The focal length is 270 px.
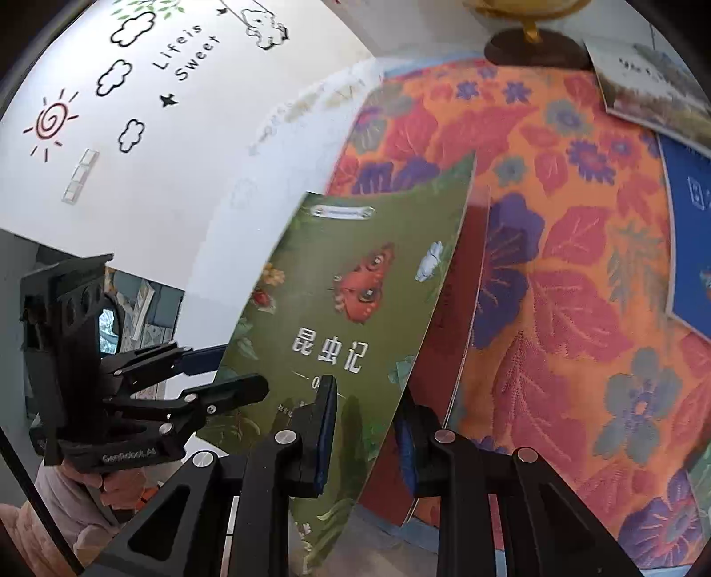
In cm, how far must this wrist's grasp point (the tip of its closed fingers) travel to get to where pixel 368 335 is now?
3.2

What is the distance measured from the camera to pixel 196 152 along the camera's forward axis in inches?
39.04

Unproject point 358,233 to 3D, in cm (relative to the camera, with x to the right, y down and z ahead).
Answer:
(0.0, -5.5, 18.1)

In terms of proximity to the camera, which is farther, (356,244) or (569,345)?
(356,244)

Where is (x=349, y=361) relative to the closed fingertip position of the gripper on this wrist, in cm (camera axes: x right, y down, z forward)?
(-0.6, -1.0, 2.2)

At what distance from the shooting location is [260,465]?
6.5cm

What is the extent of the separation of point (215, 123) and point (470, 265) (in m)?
1.493

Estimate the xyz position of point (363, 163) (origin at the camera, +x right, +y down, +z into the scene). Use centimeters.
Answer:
(0.4, -14.5, 23.6)

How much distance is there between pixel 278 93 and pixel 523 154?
166.9cm

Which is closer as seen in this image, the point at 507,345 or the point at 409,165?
the point at 507,345

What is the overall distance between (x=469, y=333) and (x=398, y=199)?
0.325 ft

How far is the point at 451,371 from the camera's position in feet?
0.496

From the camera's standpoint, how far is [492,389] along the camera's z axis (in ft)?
0.444

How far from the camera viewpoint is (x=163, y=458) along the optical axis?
9.5cm

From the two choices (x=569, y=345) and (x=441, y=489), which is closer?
(x=441, y=489)

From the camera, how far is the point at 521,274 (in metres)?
0.139

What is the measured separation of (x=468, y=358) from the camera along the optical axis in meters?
0.148

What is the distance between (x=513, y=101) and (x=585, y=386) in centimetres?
22.7

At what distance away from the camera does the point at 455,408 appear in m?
0.145

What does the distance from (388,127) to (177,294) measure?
1342 millimetres

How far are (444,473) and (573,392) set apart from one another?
98 millimetres

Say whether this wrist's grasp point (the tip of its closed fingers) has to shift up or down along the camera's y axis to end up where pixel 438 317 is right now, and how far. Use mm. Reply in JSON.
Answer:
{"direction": "up", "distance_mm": 34}

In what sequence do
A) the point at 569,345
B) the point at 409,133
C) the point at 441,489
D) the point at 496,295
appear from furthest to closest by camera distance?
the point at 409,133 > the point at 496,295 > the point at 569,345 > the point at 441,489

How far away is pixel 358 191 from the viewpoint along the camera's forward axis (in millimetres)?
230

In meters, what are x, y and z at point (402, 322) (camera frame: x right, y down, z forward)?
(0.023, 0.004, 0.141)

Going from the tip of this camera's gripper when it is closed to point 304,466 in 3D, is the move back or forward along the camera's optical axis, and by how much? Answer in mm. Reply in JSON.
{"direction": "back", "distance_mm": 58}

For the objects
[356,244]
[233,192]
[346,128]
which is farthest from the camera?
[233,192]
